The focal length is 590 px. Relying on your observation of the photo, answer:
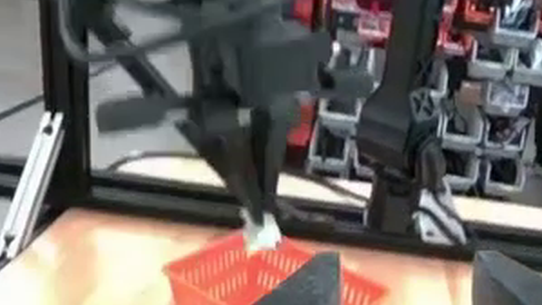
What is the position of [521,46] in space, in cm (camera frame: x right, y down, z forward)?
(87.8, -37.3, 197.8)

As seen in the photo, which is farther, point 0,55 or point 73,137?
point 0,55

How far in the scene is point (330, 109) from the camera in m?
2.23

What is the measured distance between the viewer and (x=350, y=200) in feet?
2.38

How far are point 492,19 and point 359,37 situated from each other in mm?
486

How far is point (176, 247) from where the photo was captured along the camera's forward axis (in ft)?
2.02

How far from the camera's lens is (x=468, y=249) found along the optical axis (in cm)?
61.8

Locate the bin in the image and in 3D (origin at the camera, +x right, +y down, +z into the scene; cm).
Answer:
(240,289), at (-2.6, 12.3, 53.3)

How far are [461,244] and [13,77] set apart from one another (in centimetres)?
380.2

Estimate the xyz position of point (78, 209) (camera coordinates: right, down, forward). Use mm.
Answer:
(-208, 64, 676)

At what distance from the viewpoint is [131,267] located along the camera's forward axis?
22.56 inches

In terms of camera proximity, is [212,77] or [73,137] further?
[73,137]

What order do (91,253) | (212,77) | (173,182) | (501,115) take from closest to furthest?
(212,77), (91,253), (173,182), (501,115)

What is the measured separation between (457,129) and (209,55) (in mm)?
1982

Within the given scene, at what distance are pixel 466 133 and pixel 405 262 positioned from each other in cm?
169.3

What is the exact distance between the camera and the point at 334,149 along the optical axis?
87.76 inches

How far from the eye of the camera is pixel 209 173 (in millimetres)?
767

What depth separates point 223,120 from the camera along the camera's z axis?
1.216 feet
